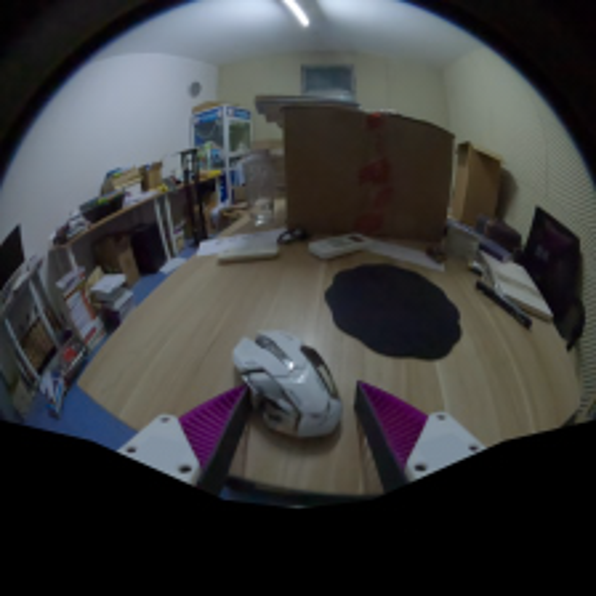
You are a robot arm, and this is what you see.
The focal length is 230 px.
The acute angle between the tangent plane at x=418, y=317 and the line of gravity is 89°.
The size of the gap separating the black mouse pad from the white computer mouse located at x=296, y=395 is 80 mm.
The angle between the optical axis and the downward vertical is 55°.
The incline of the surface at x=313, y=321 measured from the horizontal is 0°.
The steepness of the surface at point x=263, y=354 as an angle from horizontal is 11°.
